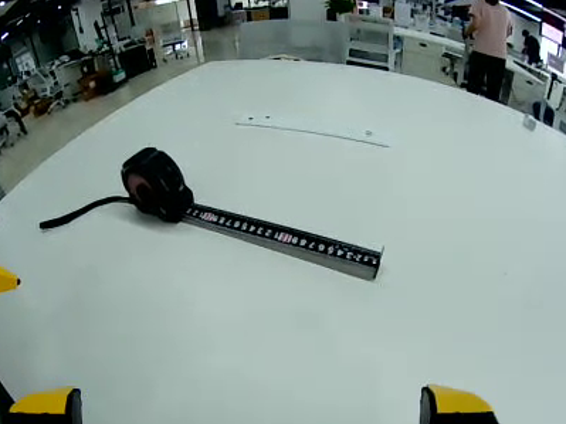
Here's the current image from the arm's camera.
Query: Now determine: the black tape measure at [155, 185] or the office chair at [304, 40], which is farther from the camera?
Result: office chair
